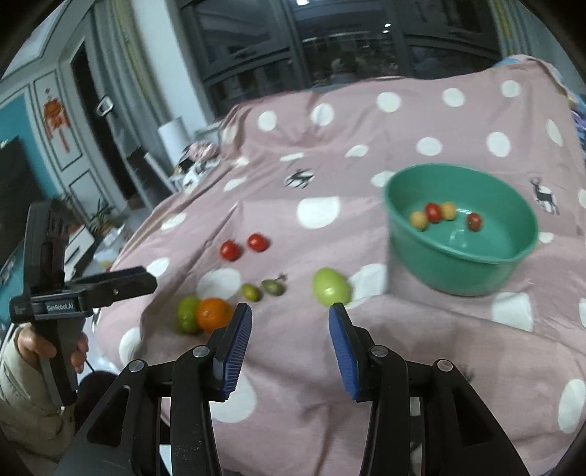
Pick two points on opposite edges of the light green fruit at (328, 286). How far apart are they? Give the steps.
True size ≈ 4.0 cm
Edge pixels: (312, 289), (350, 283)
Apparent size = √((350 − 312)² + (289 − 283)²) = 38 px
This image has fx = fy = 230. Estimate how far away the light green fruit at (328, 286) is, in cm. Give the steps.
Depth = focal length × true size / apparent size = 230 × 4.0 / 38 = 24.2 cm
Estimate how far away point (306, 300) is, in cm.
25.2
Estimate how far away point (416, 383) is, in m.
0.06
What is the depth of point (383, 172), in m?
0.44
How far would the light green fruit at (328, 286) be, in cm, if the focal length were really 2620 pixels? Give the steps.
Depth = focal length × true size / apparent size = 2620 × 4.0 / 38 = 275.8 cm
